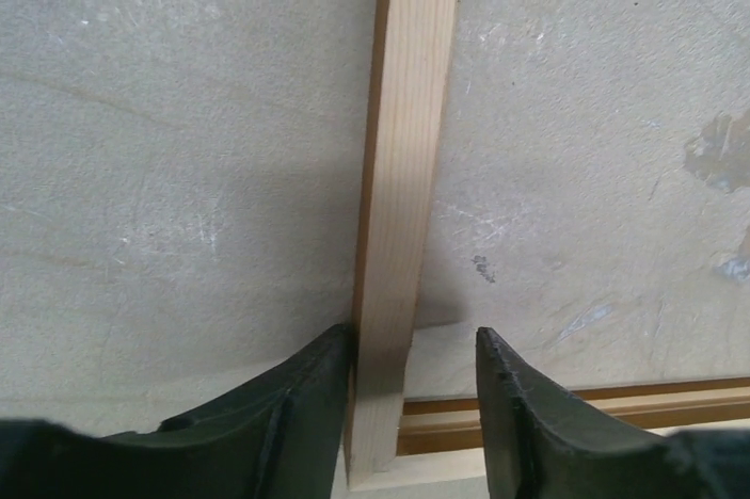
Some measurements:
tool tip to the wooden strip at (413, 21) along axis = 1.1 in
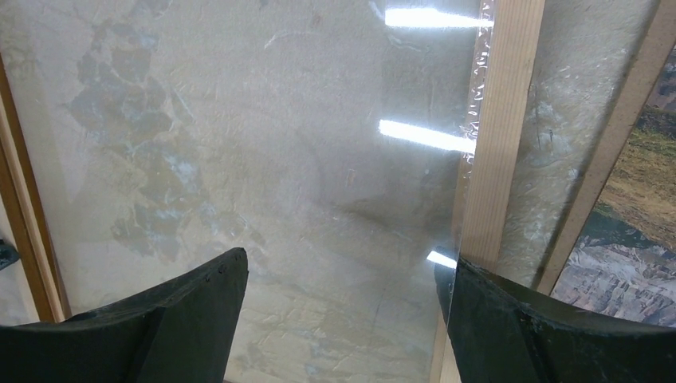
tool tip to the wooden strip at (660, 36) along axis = 1.3 in
